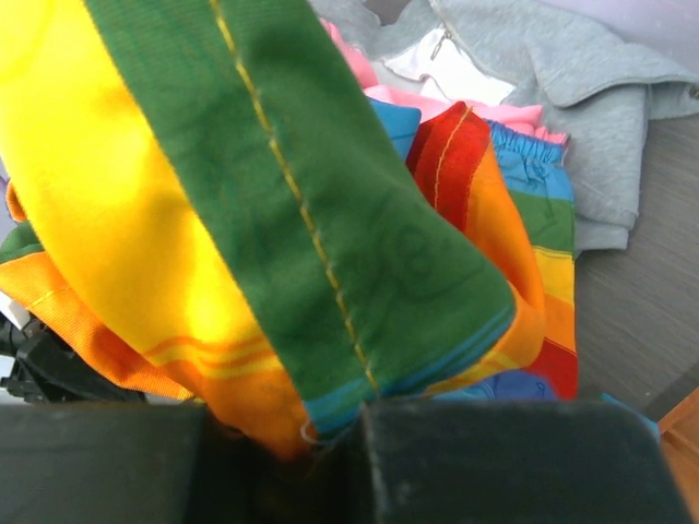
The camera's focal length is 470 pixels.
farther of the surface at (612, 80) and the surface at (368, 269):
surface at (612, 80)
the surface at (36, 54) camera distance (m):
0.058
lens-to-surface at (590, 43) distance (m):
0.536
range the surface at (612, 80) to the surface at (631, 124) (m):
0.047
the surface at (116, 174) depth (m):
0.060
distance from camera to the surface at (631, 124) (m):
0.472
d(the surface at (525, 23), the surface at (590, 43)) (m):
0.101
